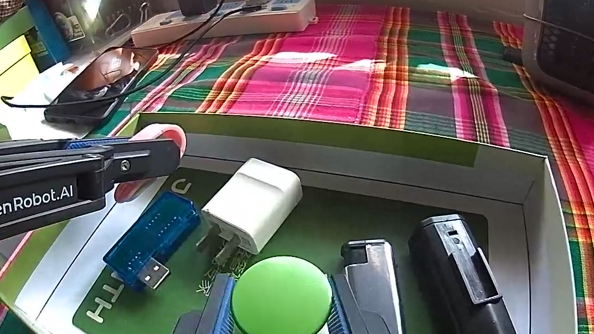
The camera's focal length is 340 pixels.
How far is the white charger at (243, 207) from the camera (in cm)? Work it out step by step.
Real size ≈ 3.4 cm
Edges: (222, 187), (273, 234)
Apparent size = sqrt((273 - 222)^2 + (234 - 187)^2) = 69 px
Depth = focal length * real size / apparent size = 340 * 3.4 / 69 = 16.8 cm
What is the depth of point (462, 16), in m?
0.348
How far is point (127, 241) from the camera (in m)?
0.161
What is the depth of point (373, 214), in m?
0.166
